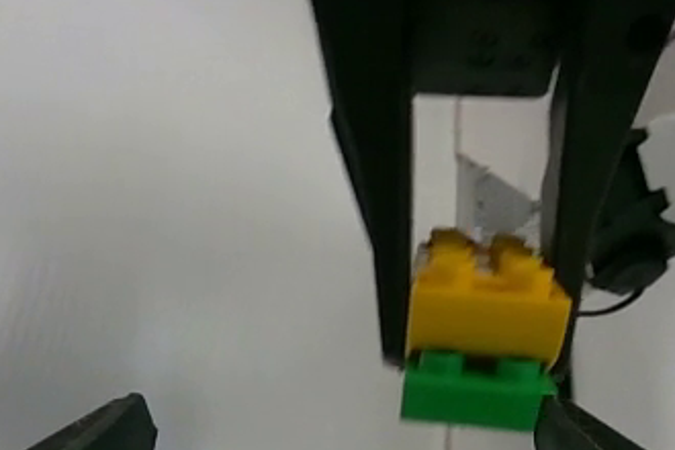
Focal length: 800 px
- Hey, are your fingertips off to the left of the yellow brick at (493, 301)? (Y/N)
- Y
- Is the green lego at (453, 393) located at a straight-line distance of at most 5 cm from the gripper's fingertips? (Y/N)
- Y
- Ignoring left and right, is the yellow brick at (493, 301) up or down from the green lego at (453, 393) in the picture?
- up
